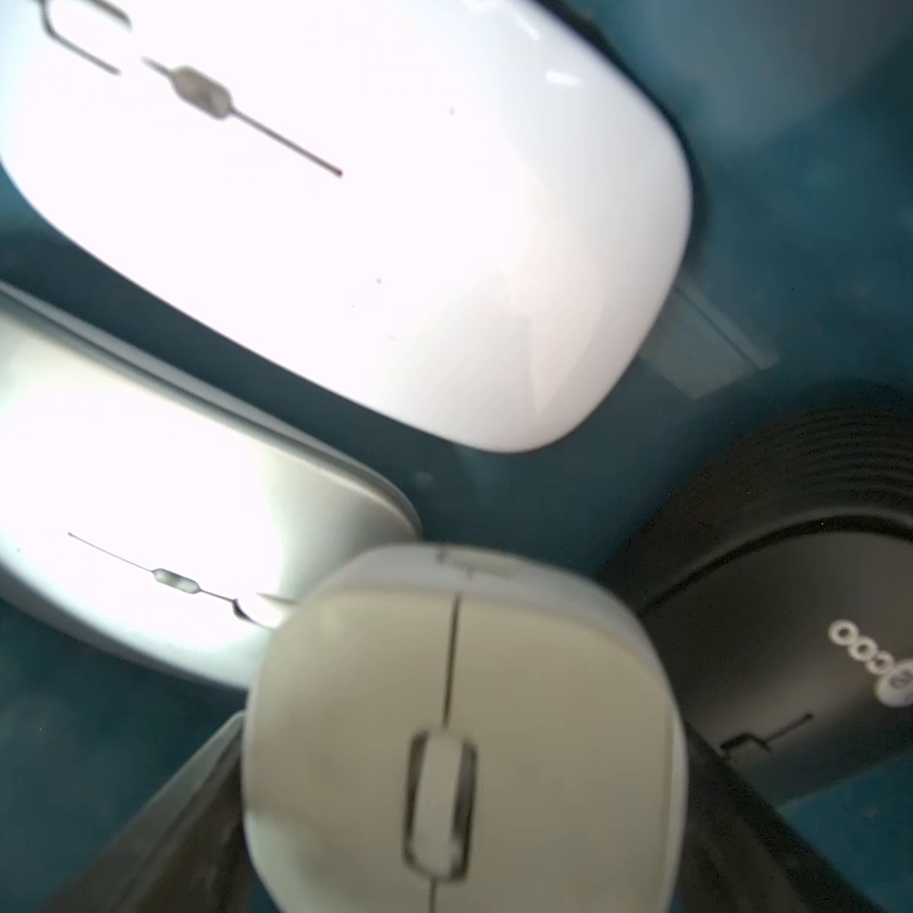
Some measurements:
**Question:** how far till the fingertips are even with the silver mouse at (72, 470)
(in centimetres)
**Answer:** 1.5 centimetres

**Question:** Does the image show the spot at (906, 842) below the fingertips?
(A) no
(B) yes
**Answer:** B

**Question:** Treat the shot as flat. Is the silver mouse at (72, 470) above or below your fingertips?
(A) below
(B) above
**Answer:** B

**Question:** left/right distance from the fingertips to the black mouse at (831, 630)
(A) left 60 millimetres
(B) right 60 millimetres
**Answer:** B

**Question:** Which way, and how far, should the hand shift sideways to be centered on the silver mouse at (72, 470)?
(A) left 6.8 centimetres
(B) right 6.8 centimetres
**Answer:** A

